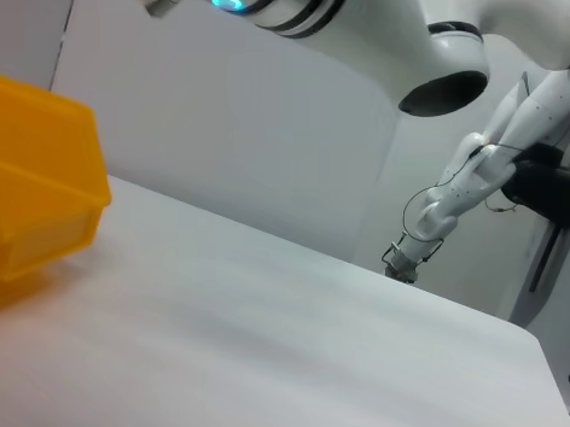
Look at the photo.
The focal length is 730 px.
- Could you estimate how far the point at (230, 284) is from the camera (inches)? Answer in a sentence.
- The distance from the camera to the point at (230, 284) is 24.9 in.
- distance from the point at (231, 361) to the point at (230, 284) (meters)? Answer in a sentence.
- Measured point to point, the point at (231, 361) and the point at (230, 284) are 0.142 m apart.
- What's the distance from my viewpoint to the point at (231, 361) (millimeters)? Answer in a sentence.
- The distance from the camera to the point at (231, 361) is 498 mm.
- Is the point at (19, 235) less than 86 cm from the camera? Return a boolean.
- true
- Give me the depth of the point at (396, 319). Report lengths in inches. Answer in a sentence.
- In this image, the depth of the point at (396, 319) is roughly 27.0 in.
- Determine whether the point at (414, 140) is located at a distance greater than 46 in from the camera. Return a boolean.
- true
